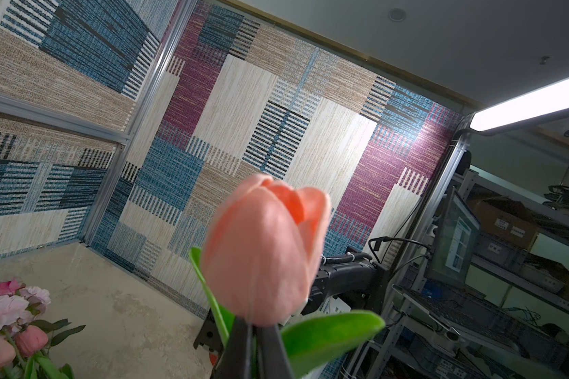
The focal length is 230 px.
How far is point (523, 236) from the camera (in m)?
1.463
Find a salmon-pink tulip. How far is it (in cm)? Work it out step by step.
Pixel: (31, 340)
Edge pixels: (24, 330), (38, 350)
Span in the image = √((38 - 24)² + (350 - 330)²) = 24 px
Real span ≈ 4.3 cm
Depth = focal length · real span / span in the image = 230 · 4.3 / 24 = 41.2 cm
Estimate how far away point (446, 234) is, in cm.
59.9
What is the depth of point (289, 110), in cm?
76.7
